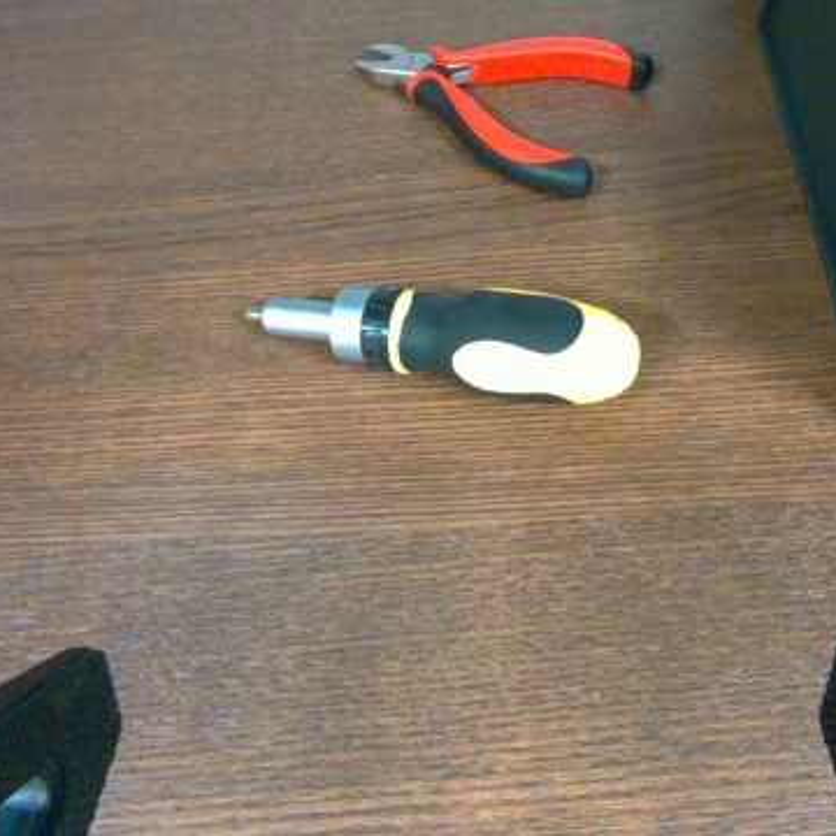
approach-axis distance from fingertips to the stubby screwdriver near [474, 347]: 0.117 m
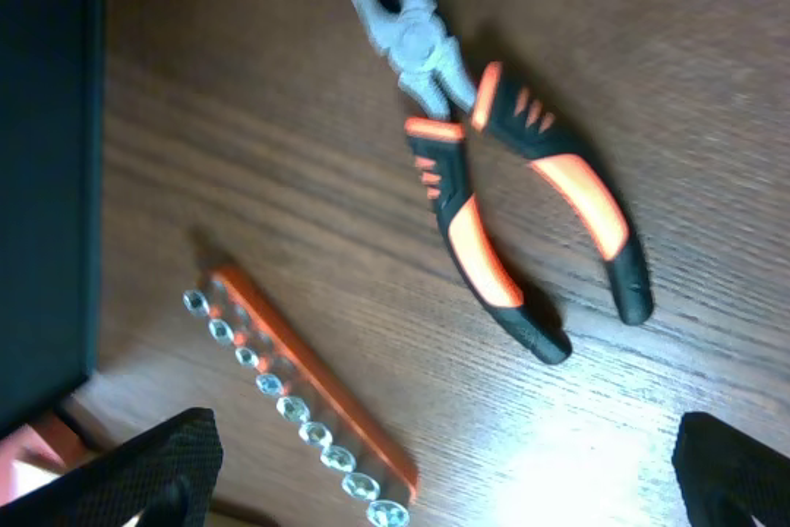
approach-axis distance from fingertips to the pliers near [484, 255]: 0.063 m
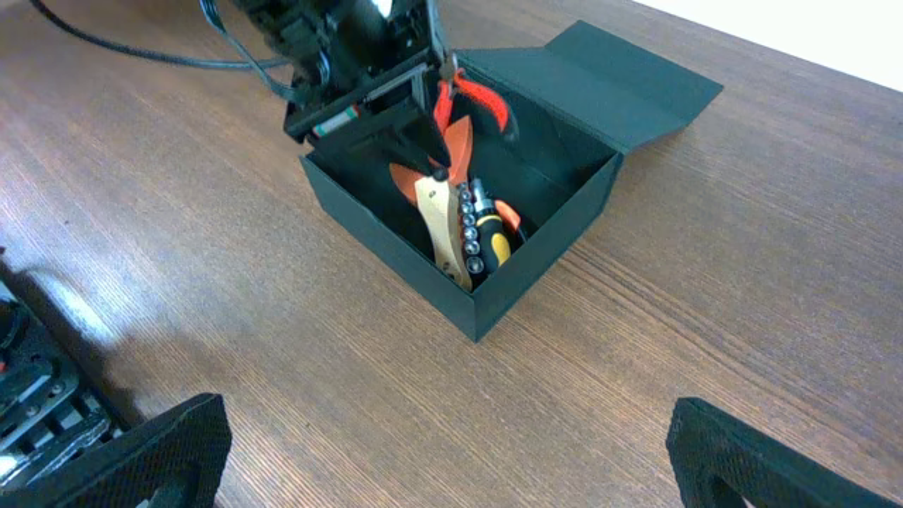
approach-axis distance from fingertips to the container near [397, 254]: 0.264 m
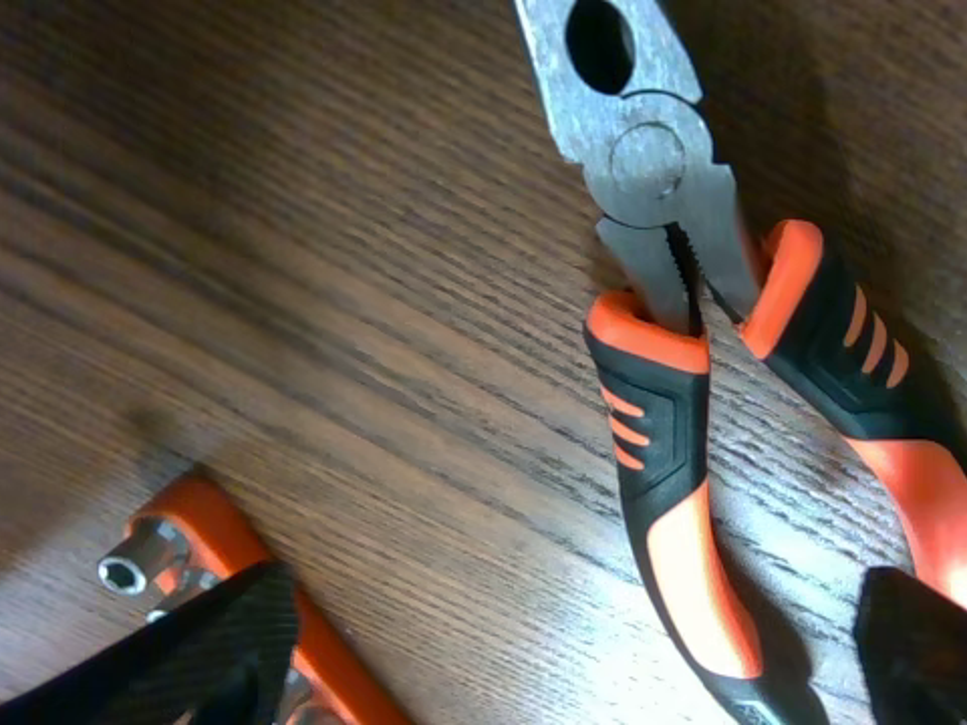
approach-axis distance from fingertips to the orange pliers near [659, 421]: 0.007 m
